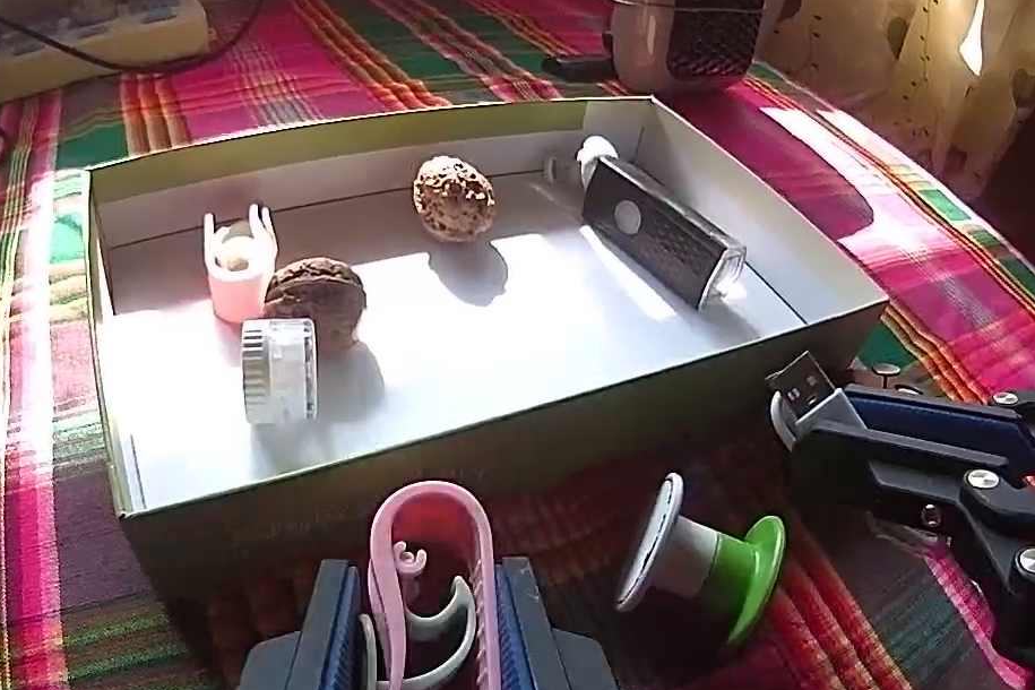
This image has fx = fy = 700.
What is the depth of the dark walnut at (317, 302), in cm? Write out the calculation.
True span ≈ 2.8 cm
Edges: (267, 288), (360, 314)
Apparent span = sqrt((360 - 267)^2 + (314 - 288)^2) = 97 px
Depth = focal length * true span / apparent span = 700 * 2.8 / 97 = 20.2 cm
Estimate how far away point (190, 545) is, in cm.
13.9
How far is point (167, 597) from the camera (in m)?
0.153
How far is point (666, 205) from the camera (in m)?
0.233
